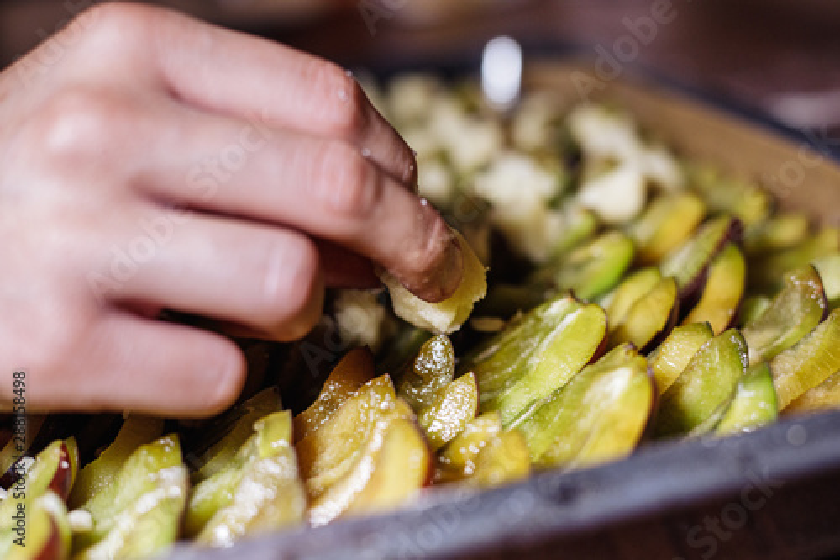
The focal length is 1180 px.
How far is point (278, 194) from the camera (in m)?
0.21
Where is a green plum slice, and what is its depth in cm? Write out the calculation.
Location: (592, 414)
Opposite edges: (531, 459), (649, 372)
Size in pixels = sqrt((649 - 531)**2 + (459 - 372)**2) = 147 px
Real size ~ 2.8 cm
Depth = focal length * real size / size in pixels = 1180 * 2.8 / 147 = 22.5 cm
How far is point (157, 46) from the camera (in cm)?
22.4
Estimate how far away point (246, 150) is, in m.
0.21
